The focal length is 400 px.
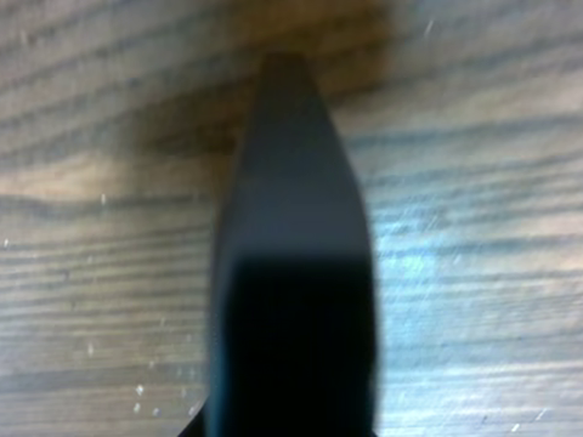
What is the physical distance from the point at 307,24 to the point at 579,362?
0.12 metres

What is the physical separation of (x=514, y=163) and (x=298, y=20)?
0.184 feet

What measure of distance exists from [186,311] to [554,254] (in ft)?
0.33

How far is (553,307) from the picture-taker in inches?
4.22

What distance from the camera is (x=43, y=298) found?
0.12 meters

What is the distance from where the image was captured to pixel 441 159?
88 millimetres

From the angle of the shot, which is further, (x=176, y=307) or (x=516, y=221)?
(x=176, y=307)

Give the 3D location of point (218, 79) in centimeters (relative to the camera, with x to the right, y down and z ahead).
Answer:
(-1.5, -2.9, 8.3)

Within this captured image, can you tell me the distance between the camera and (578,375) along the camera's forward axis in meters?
0.12

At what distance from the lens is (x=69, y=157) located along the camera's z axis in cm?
9.4

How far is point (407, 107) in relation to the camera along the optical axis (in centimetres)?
8.3

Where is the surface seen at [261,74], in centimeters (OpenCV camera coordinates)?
(-0.6, -3.0, 8.3)

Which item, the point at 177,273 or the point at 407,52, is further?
the point at 177,273

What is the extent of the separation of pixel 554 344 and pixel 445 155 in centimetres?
7.0

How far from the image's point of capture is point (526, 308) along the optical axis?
10.8 centimetres

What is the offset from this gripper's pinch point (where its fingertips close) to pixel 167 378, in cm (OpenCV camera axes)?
(-4.1, 2.0, 3.8)

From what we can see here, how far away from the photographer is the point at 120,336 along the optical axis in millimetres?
124

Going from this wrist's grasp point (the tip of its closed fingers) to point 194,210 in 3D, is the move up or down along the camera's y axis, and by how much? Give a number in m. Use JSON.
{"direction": "up", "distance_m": 0.036}

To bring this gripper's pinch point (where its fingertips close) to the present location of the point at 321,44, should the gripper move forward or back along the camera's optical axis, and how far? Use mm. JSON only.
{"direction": "back", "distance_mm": 17}

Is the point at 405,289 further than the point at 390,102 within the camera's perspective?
Yes

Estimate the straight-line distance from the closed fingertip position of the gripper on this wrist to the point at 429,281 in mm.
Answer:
43

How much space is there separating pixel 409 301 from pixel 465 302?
0.050 ft

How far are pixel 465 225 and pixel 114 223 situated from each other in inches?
3.50

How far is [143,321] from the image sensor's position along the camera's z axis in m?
0.12

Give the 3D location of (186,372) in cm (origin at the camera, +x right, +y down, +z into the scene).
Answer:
(-3.5, 5.1, 13.0)
